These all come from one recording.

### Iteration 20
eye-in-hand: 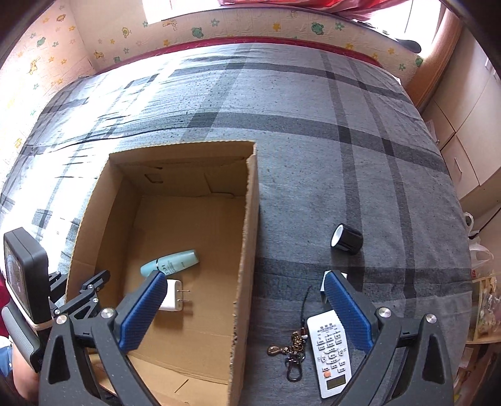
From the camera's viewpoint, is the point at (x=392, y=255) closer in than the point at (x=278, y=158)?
yes
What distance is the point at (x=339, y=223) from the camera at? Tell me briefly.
Close to 0.271 m.
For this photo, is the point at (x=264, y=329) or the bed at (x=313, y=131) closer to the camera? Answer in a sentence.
The point at (x=264, y=329) is nearer the lens.
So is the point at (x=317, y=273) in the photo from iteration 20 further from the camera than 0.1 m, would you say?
yes

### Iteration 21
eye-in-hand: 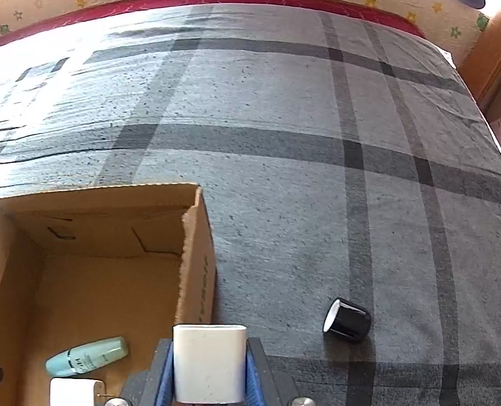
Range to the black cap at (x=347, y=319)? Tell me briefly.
Looks like 0.252 m.
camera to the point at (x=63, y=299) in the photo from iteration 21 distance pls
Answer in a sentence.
The depth is 0.278 m.
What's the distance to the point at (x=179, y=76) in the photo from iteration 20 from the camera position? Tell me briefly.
Roughly 0.485 m.

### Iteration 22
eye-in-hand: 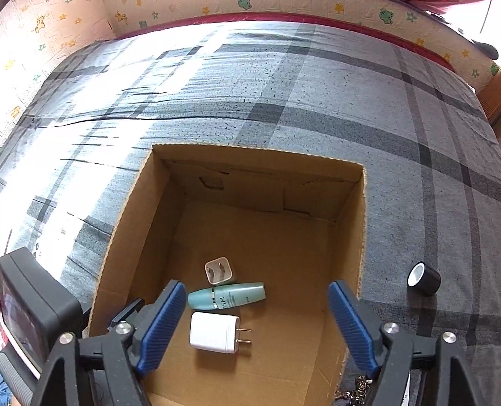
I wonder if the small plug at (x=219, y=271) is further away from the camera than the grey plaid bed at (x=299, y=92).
no
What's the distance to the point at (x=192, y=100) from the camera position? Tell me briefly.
Maybe 0.433 m.
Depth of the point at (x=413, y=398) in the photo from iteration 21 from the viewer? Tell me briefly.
Somewhere near 0.229 m.
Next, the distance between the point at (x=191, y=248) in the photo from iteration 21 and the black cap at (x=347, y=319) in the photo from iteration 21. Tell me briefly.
~0.158 m
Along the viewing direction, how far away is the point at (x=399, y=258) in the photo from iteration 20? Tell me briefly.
Looks like 0.235 m.
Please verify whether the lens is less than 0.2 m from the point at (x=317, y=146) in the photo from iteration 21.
no
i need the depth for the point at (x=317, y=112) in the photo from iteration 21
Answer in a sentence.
That's 0.463 m.
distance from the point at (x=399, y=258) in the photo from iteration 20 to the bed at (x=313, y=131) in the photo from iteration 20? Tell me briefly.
Just about 0.287 m.
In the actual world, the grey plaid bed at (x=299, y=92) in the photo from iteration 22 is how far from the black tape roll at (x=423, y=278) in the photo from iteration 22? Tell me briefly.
Close to 0.390 m.
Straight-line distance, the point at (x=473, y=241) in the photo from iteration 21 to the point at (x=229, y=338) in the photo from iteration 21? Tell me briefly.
approx 0.397 m
